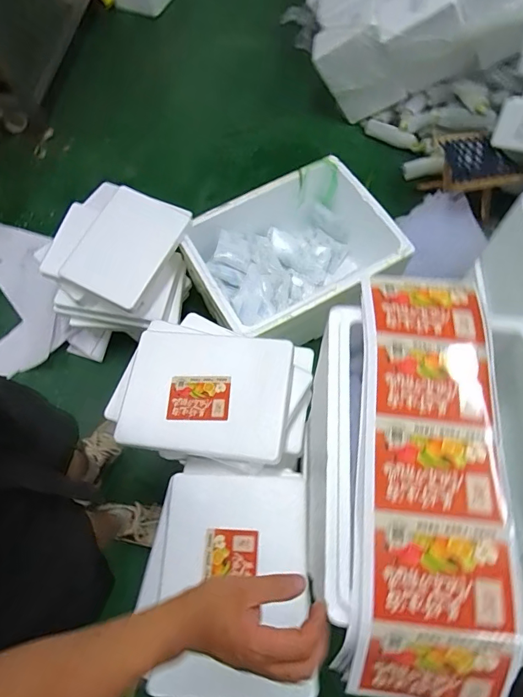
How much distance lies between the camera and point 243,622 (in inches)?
15.03

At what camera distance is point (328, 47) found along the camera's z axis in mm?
1657

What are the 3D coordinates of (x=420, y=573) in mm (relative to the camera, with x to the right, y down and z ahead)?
(154, 219, 416)

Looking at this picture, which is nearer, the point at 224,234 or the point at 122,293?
the point at 122,293

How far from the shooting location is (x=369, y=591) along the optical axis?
0.416 m

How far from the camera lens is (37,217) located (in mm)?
1716

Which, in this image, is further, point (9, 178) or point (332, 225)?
point (9, 178)

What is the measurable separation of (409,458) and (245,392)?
1.538 ft

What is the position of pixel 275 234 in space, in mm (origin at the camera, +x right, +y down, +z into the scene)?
(50, -402, 1514)

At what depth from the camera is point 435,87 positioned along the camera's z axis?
1.690 meters

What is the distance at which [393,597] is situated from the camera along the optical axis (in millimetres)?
411

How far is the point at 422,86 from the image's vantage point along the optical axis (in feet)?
5.552

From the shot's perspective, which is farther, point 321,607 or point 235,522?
point 235,522

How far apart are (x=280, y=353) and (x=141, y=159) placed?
156.2 cm

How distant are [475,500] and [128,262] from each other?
1.123m

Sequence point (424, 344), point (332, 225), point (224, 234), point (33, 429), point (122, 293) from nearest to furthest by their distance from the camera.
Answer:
point (424, 344) → point (33, 429) → point (122, 293) → point (224, 234) → point (332, 225)

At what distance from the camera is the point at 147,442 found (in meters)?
0.866

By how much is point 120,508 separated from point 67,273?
0.683 metres

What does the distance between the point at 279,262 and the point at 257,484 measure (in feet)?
2.959

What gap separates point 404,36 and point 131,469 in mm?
1725

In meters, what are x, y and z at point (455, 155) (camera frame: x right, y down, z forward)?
(0.712, -0.708, 1.570)

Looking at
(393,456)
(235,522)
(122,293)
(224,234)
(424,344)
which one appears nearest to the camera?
(393,456)

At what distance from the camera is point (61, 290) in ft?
4.300
